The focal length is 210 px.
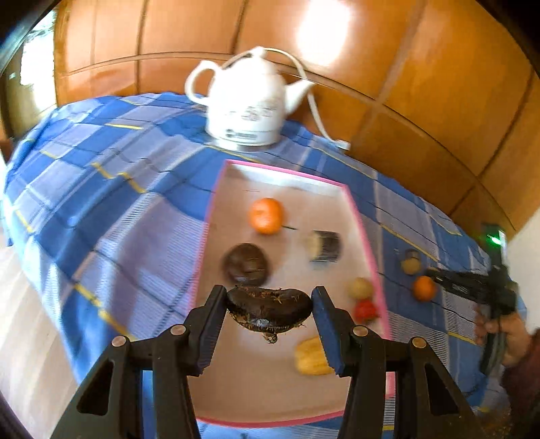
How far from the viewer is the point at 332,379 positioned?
15.6cm

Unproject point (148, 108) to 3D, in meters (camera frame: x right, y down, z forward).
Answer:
(-0.339, -0.359, 0.432)

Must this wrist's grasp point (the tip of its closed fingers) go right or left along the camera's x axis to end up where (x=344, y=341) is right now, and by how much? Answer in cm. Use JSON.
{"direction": "right", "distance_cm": 3.0}

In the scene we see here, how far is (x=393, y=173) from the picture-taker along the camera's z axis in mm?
475

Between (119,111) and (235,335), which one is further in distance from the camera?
(119,111)

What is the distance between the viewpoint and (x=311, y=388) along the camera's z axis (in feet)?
0.488

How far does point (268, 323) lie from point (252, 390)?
3.88 inches

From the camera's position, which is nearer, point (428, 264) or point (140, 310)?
point (140, 310)

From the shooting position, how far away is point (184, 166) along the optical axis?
0.957 feet

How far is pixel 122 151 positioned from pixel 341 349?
40.3 centimetres

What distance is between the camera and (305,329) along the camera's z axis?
0.185 m

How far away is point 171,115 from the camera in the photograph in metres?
0.379

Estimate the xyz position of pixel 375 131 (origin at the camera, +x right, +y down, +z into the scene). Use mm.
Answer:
(266, -259, 421)

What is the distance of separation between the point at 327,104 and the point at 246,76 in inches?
9.47

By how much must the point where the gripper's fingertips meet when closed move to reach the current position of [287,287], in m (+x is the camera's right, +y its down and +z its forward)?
(0.019, 0.019, 0.079)

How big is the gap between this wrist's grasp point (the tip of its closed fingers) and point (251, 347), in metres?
0.073

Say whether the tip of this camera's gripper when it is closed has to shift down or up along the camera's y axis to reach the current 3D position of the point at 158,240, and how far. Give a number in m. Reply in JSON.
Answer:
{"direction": "up", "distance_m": 0.029}

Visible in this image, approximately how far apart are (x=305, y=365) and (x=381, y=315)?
100mm

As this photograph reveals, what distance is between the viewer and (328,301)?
3.89 inches

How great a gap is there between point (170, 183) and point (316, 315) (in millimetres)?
252

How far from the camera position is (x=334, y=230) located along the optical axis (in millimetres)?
277

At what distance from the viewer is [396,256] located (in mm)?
291

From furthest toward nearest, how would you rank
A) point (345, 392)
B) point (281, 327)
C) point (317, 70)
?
point (317, 70), point (345, 392), point (281, 327)

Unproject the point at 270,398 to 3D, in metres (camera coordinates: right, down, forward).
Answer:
(0.002, 0.139, 0.137)

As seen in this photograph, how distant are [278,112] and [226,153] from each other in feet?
0.388

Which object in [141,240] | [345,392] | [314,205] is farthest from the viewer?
[314,205]

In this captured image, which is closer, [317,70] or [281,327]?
[281,327]
